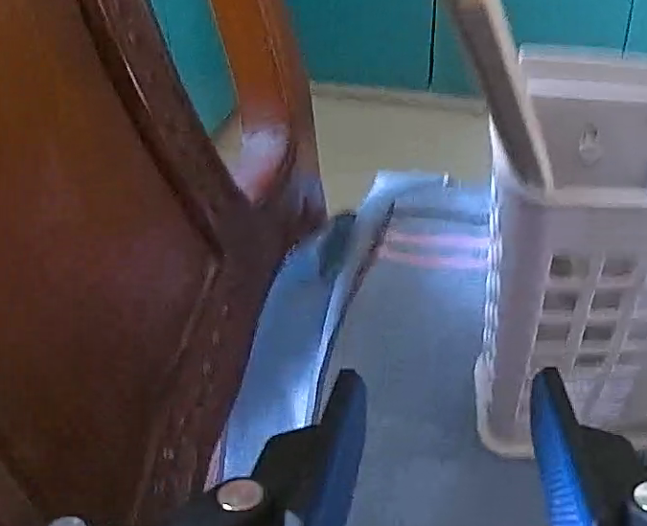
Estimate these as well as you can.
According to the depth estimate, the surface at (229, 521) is 71 mm from the camera.
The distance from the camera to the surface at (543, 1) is 1096 mm.
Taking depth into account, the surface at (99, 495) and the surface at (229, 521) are 104 mm apart.
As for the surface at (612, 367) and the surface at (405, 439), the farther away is the surface at (405, 439).
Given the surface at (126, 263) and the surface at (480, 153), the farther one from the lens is the surface at (480, 153).
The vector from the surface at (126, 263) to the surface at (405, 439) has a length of 156 mm.
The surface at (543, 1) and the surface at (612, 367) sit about 1121 mm from each other.
